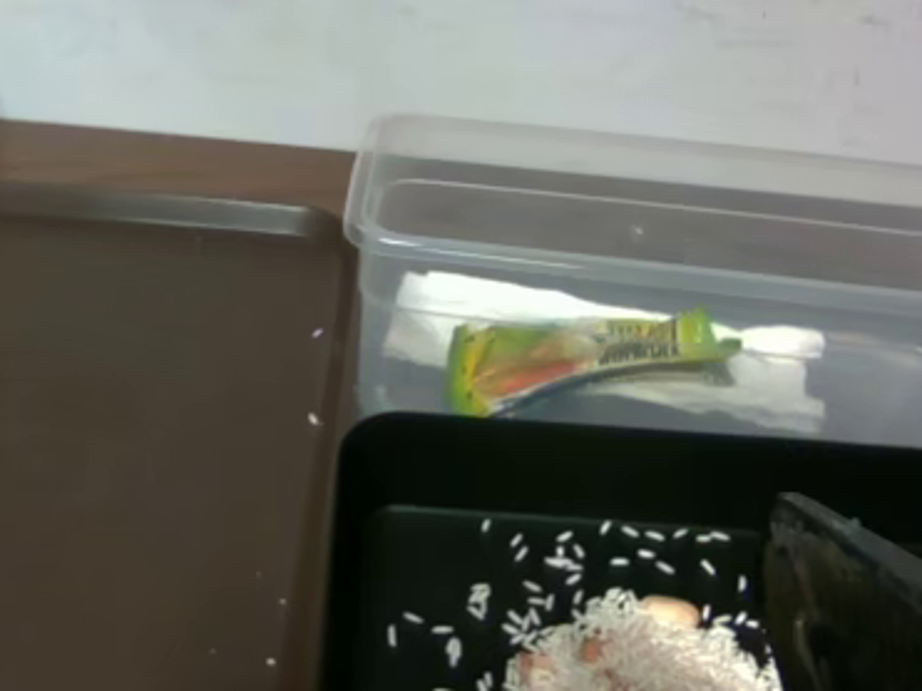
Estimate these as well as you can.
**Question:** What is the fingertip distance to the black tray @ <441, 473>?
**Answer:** That's about 21.9 centimeters.

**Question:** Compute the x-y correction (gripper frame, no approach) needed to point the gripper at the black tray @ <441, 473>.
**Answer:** Move the gripper 3.4 centimeters to the right and 12.7 centimeters down.

